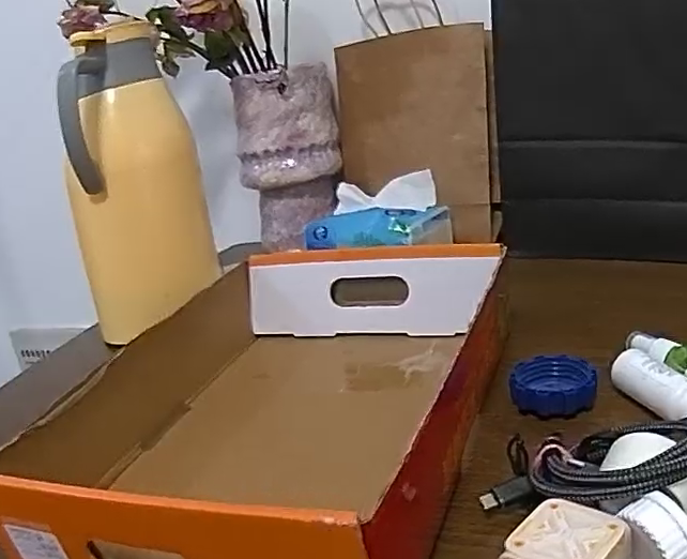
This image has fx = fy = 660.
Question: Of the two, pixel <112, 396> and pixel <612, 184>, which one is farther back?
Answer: pixel <612, 184>

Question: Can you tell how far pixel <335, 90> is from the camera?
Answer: 83.5 centimeters

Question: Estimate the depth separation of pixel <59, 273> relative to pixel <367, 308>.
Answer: 71.3 centimeters

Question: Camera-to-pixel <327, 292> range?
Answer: 54.7 centimeters

